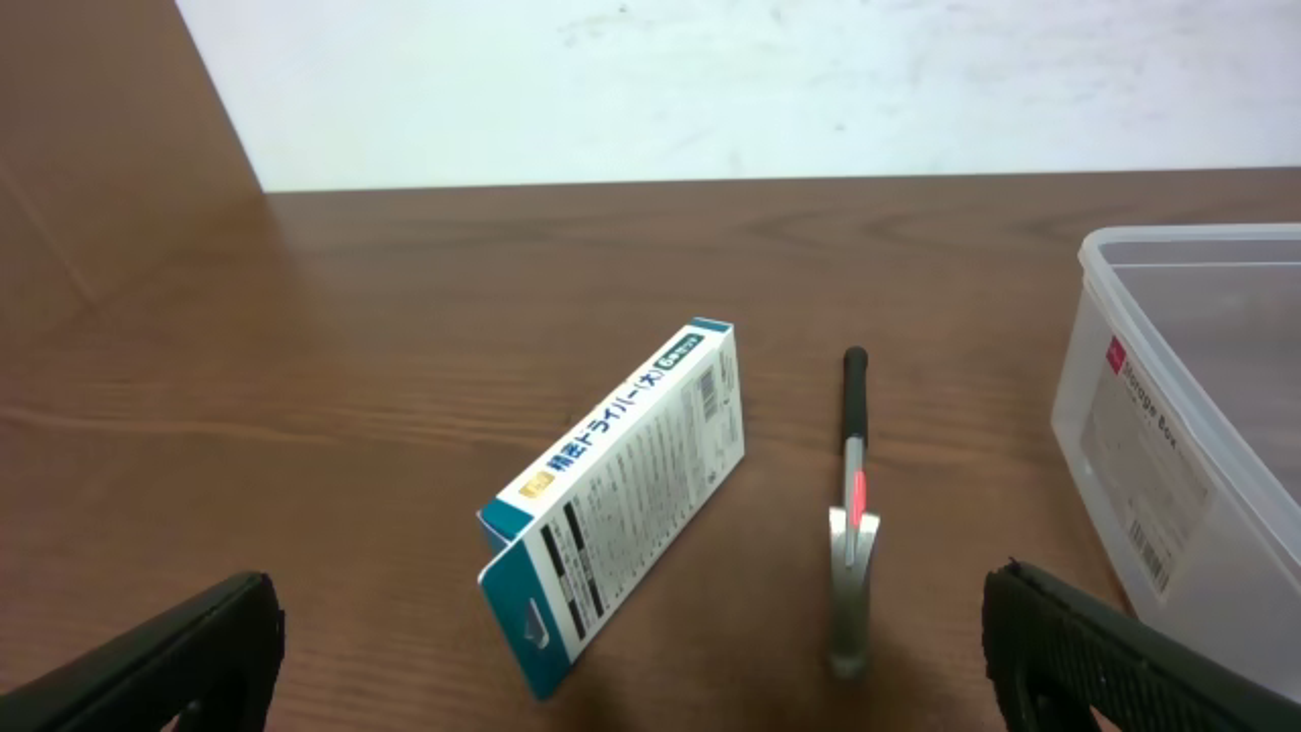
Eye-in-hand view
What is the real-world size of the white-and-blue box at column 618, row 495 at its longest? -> 5.7in
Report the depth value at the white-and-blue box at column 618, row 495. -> 9.6in
